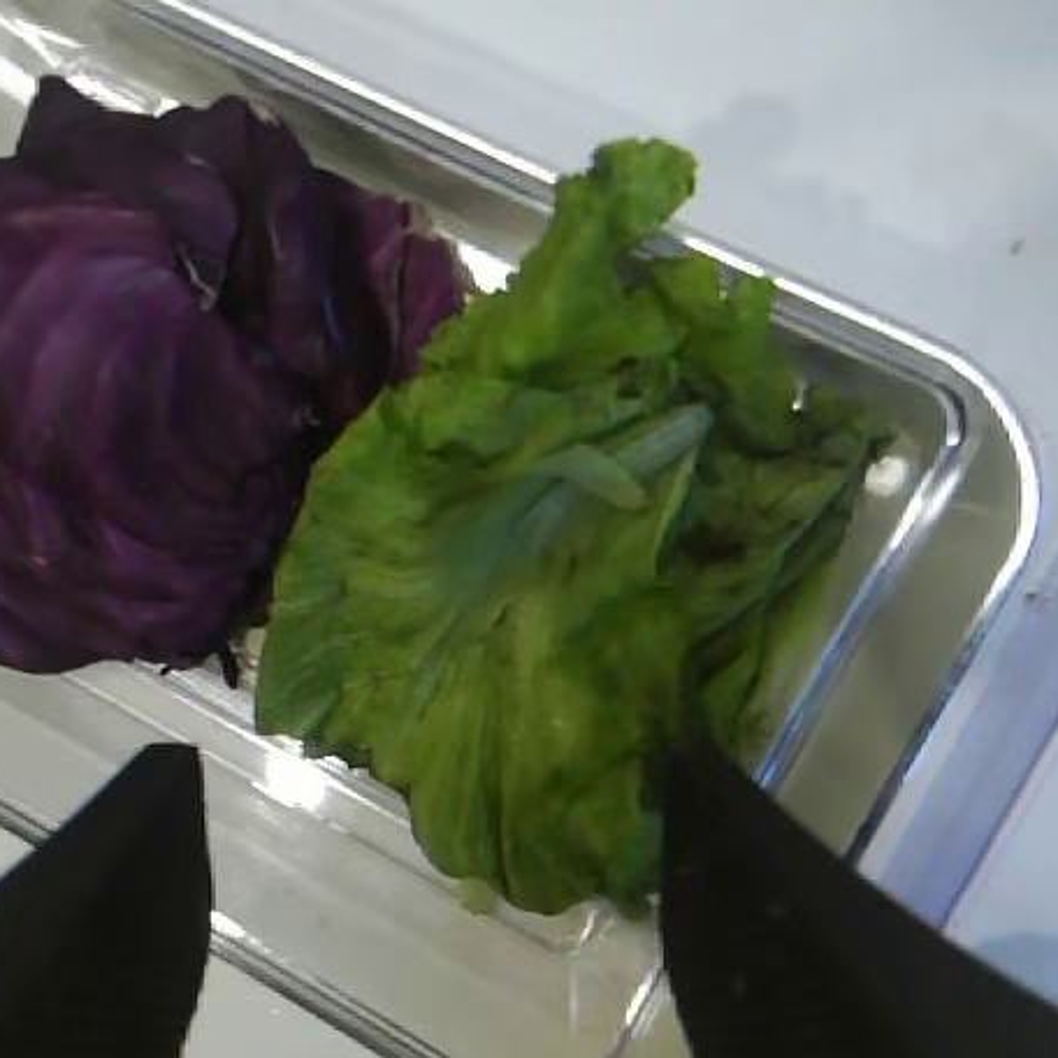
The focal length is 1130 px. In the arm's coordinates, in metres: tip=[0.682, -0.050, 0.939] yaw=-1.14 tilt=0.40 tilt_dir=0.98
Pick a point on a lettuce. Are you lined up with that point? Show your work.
Lettuce: at (560, 571)
Where the gripper would land: (530, 697)
Offset right in the picture ≈ 0.006 m
Offset up in the picture ≈ 0.022 m
Picture right, in the arm's axes = (cos(yaw), sin(yaw)) = (cos(-1.14), sin(-1.14)) = (0.418, -0.909)
Picture up, in the arm's axes = (-sin(yaw), cos(yaw)) = (0.909, 0.418)
Move = offset right · picture right + offset up · picture up = 0.006 · (0.418, -0.909) + 0.022 · (0.909, 0.418) = (0.023, 0.004) m
New position = tip + move = (0.682, -0.050) + (0.023, 0.004) = (0.705, -0.046) m
Length of the move = √(0.023² + 0.004²) = 0.023 m
Lined up (within 0.02 m)? 0.023 ≥ 0.02, so no
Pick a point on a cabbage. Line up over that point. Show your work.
Cabbage: at (73, 383)
Where the gripper would land: (530, 697)
Offset right in the picture ≈ -0.077 m
Offset up in the picture ≈ 0.053 m
Picture right, in the arm's axes = (cos(yaw), sin(yaw)) = (cos(-1.14), sin(-1.14)) = (0.418, -0.909)
Picture up, in the arm's axes = (-sin(yaw), cos(yaw)) = (0.909, 0.418)
Move = offset right · picture right + offset up · picture up = -0.077 · (0.418, -0.909) + 0.053 · (0.909, 0.418) = (0.016, 0.092) m
New position = tip + move = (0.682, -0.050) + (0.016, 0.092) = (0.698, 0.042) m
Length of the move = √(0.016² + 0.092²) = 0.093 m
Lined up to begin with (within 0.02 m)? 0.093 ≥ 0.02, so no
